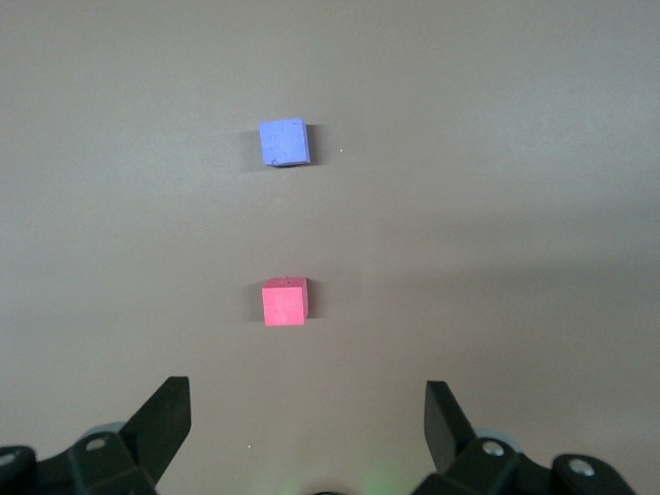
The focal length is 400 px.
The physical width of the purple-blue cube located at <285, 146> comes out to 6 centimetres.
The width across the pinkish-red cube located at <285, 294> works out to 7 centimetres.
